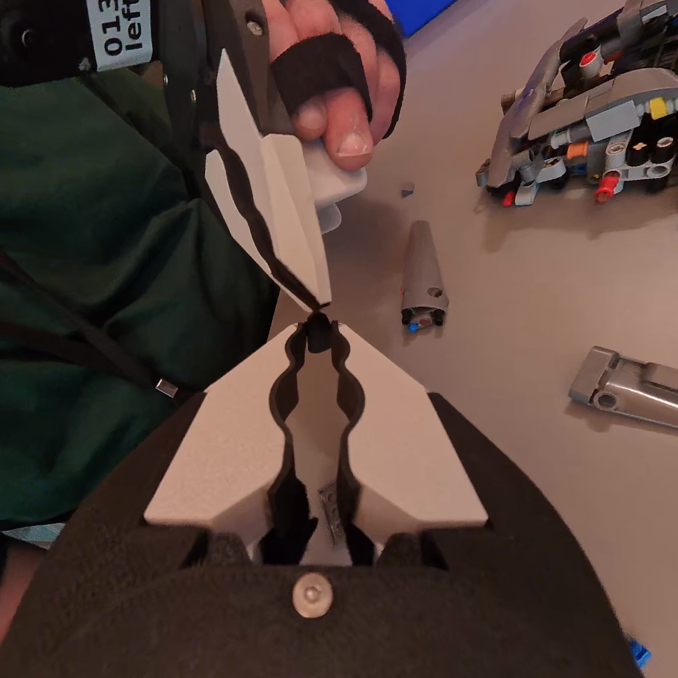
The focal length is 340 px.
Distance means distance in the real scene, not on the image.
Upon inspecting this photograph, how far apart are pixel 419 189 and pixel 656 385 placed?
19.9 centimetres

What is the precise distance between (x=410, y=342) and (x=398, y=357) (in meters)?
0.012

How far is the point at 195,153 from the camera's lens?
186 mm

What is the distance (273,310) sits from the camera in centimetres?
32.0

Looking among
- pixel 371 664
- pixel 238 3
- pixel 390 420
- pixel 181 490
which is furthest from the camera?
pixel 238 3

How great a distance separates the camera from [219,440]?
0.250 ft

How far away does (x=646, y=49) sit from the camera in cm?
17.8

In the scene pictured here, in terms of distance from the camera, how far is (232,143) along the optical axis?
14.9cm

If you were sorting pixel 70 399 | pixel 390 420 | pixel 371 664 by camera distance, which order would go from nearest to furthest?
pixel 371 664, pixel 390 420, pixel 70 399

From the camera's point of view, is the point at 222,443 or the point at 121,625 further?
the point at 222,443

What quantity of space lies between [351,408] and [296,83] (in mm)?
127

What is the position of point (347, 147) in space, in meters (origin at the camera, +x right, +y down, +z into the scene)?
(0.003, -0.080, 0.151)

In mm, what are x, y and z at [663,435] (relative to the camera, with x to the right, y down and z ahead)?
(120, 37, 134)

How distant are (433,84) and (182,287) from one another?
28.8 cm

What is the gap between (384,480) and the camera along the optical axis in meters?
0.070

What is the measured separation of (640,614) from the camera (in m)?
0.114

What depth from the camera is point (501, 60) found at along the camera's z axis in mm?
293

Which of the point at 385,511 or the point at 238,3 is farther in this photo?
the point at 238,3

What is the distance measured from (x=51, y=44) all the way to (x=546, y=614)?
238mm

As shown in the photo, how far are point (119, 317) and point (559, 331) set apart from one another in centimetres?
26.7

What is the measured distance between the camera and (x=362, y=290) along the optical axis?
25.5cm

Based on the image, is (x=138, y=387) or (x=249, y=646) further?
(x=138, y=387)

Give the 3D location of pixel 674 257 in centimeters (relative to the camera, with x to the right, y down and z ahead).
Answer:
(14.5, -3.4, 16.2)
